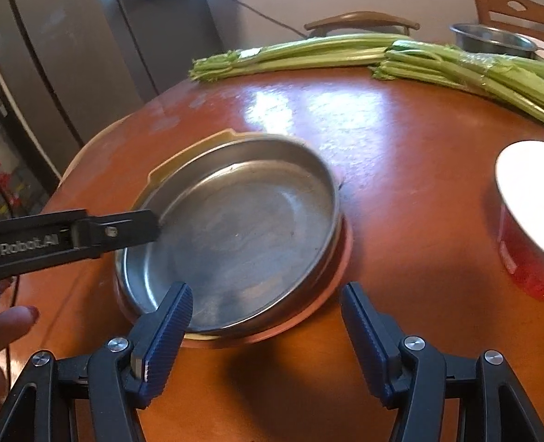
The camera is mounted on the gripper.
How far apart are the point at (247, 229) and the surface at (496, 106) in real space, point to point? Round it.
about 0.33 m
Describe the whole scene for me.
A grey metal dish sits tilted on a glossy brown table, with black gripper fingers at the bottom of the frame and a black bar-like part reaching in from the left. Bunches of long green stalks lie along the far side of the table, and a red and white container is partly visible on the right. Wooden chair backs and another metal container are in the background.
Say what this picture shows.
A shiny reddish-brown table holds a metal pan or dish, with long green stalks lying behind it and black gripper fingers in the foreground.
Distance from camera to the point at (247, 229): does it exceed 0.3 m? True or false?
false
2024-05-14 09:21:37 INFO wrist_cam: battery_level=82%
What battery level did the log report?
The log reported a battery level of 82%.
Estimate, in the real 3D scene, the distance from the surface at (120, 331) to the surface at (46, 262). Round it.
about 0.12 m
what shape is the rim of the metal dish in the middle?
It looks oval from this view.
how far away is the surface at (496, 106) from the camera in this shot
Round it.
about 0.25 m
